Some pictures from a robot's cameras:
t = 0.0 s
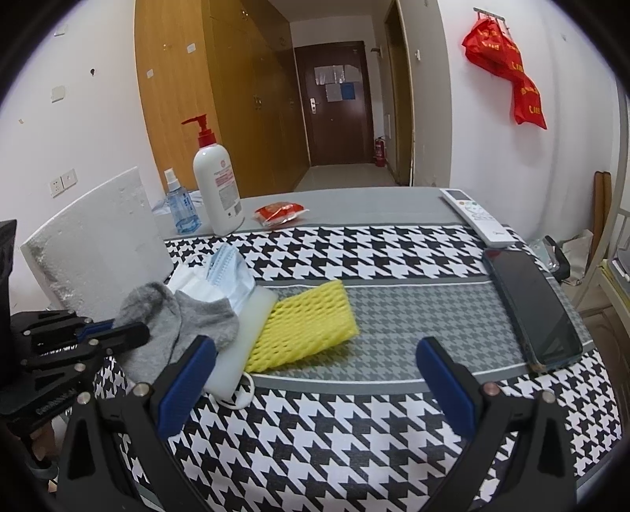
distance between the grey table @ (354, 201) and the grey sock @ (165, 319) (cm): 35.3
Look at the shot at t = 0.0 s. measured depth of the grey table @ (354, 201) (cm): 41.5
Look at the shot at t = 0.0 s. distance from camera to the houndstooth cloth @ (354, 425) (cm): 13.2
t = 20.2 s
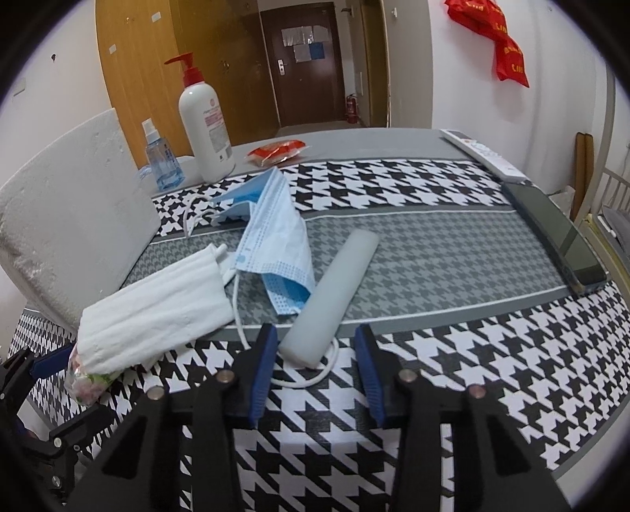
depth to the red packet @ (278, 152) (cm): 29.3
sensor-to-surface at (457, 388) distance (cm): 10.0
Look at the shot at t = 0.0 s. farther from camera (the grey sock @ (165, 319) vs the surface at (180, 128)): surface at (180, 128)
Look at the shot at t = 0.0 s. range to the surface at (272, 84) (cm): 190.2
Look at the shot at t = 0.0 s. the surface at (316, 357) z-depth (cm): 18.1
